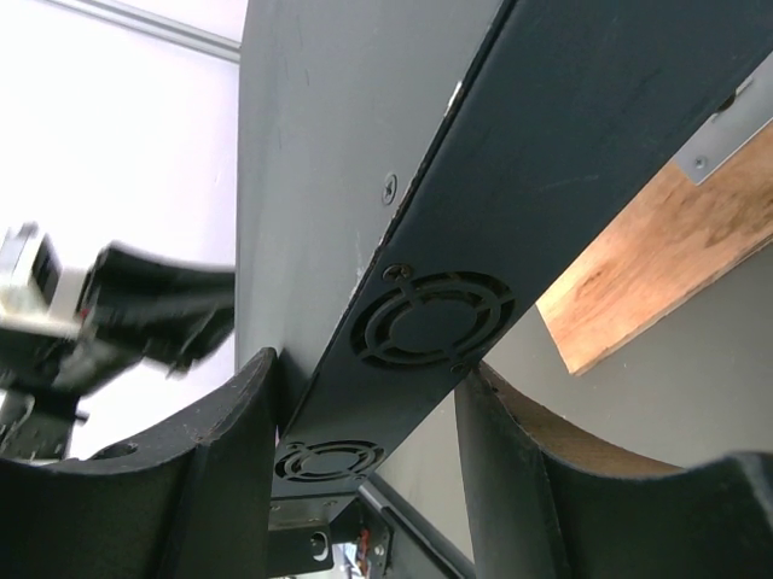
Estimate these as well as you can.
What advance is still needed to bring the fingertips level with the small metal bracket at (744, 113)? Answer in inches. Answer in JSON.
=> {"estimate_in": 8.3}
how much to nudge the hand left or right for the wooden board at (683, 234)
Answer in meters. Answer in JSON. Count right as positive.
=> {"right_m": 0.221}
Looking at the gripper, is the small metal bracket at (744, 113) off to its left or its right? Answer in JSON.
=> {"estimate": "right"}
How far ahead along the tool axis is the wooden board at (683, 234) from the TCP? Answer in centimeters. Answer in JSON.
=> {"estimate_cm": 17.2}
